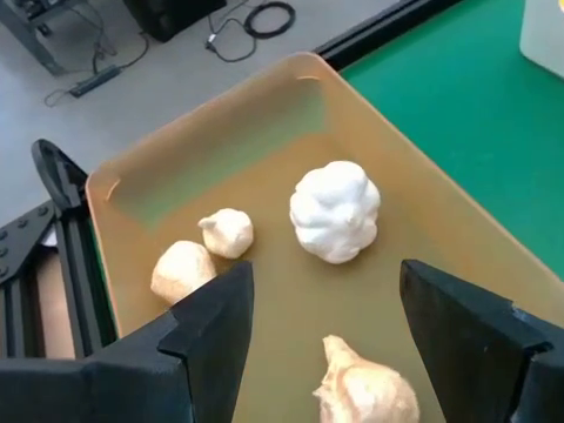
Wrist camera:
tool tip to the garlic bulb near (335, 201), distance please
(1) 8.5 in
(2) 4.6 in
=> 2
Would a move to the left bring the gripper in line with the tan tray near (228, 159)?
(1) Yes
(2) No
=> 1
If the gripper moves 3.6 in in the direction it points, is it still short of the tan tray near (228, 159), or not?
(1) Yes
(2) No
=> 1
